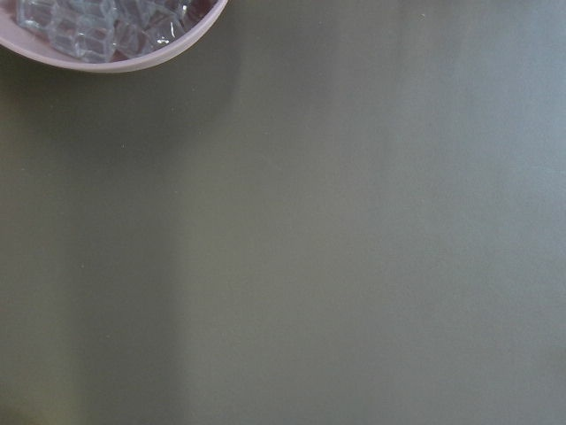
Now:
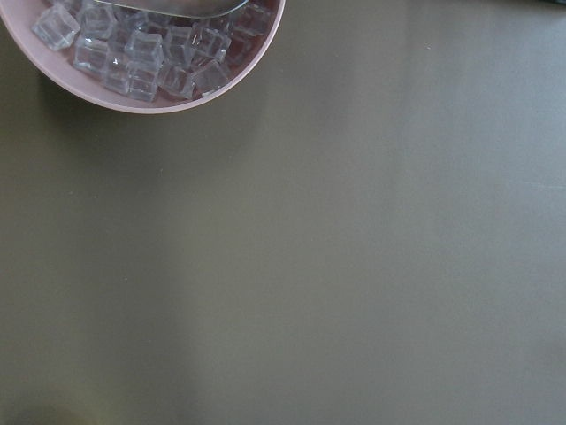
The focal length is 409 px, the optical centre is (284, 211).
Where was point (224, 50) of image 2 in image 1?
[185, 7]
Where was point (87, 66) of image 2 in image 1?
[35, 25]
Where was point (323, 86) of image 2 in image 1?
[304, 55]
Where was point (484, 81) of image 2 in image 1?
[486, 53]
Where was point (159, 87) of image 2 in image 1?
[116, 50]
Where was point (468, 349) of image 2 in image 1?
[467, 354]
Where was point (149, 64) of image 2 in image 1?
[100, 20]
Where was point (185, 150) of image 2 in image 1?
[149, 125]
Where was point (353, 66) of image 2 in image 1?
[338, 34]
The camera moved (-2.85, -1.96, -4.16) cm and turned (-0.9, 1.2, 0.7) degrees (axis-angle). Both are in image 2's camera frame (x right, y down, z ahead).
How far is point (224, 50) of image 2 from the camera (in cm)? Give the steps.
In image 1: (185, 7)
Lens distortion: small
Corrected for the turn = (185, 7) rotated by (0.9, -1.2, -0.7) degrees = (172, -1)
Disparity in x = 172 - 224 = -52 px
Pixels from centre = 172 - 284 = -112 px
Depth = (focal length * move right - pixels from centre * move ahead) / disparity = (409 * (-2.85) - (-112) * (-4.16)) / (-52) = (-1165.65 - 465.92) / (-52) = -1631.57 / (-52) = 31.4 cm
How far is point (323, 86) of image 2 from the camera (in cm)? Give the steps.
In image 1: (304, 55)
Lens distortion: small
Corrected for the turn = (304, 55) rotated by (0.9, -1.2, -0.7) degrees = (294, 48)
Disparity in y = 48 - 86 = -38 px
Pixels from centre = 48 - 211 = -163 px
Depth = (focal length * move down - pixels from centre * move ahead) / disparity = (409 * (-1.96) - (-163) * (-4.16)) / (-38) = (-801.64 - 678.08) / (-38) = -1479.72 / (-38) = 38.9 cm
